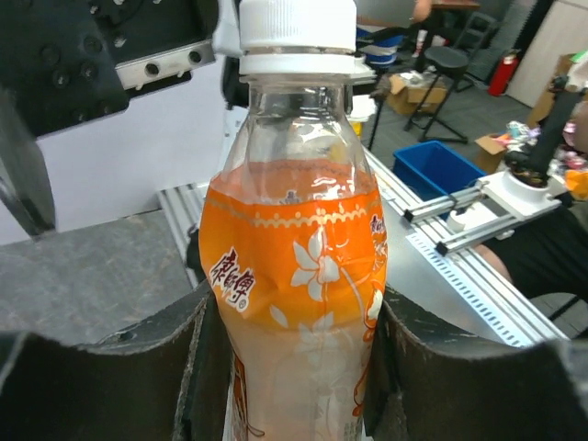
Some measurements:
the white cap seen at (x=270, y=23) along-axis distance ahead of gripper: 0.7 cm
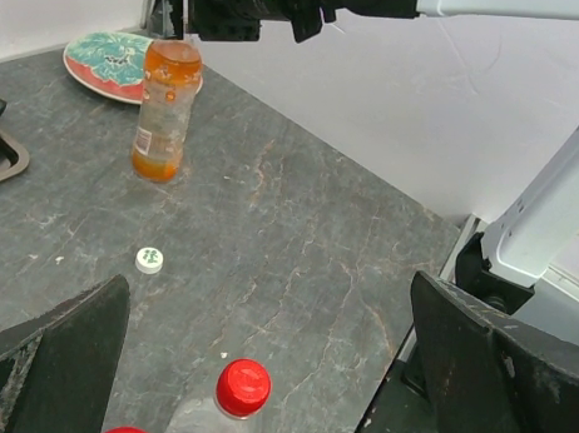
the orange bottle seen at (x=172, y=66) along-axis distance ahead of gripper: 39.7 cm
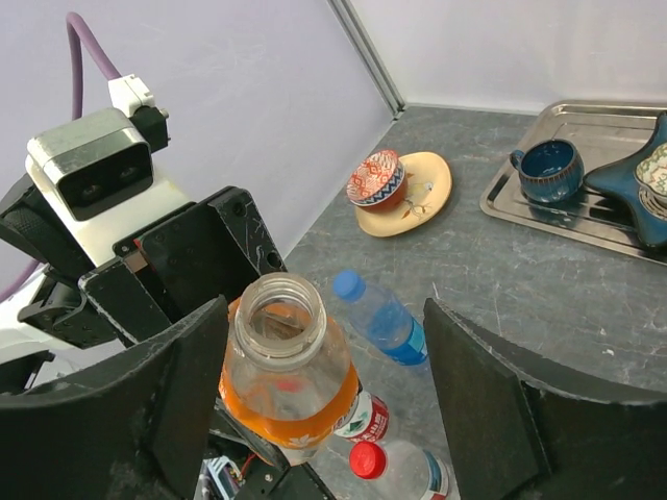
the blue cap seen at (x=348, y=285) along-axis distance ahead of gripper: 17.6 cm
